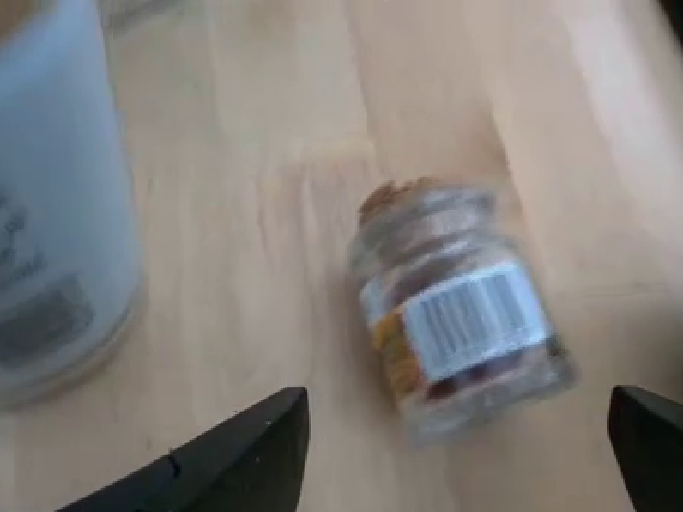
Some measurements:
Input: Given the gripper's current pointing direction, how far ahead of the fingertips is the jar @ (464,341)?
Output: 1.2 cm
